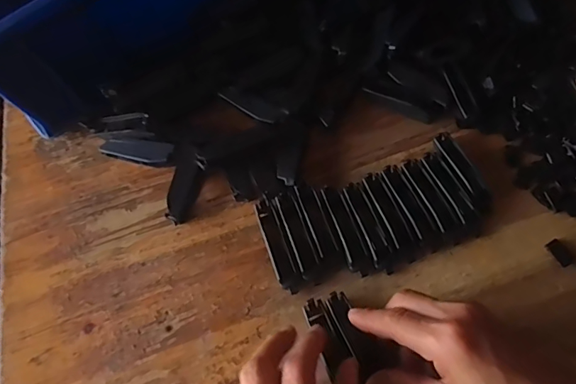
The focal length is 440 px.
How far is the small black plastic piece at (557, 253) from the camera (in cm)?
34.6
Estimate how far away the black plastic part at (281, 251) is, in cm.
34.9
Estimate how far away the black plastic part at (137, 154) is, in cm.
39.2
